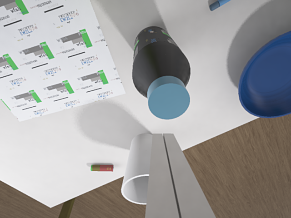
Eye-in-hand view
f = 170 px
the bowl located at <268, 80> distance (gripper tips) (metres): 0.296
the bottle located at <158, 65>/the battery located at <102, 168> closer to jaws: bottle
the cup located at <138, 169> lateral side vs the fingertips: left
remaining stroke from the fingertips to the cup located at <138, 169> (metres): 0.116
